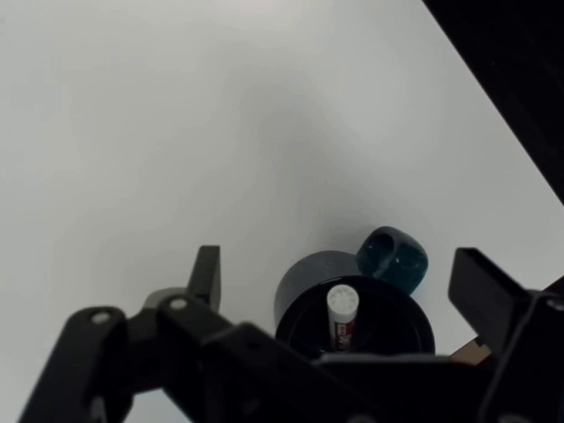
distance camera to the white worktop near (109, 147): 34.1 centimetres
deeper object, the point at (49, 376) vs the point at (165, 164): the point at (165, 164)
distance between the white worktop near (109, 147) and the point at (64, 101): 5.0 centimetres
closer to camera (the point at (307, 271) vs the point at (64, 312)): the point at (307, 271)
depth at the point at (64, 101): 33.5 centimetres
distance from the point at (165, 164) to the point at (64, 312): 15.5 centimetres
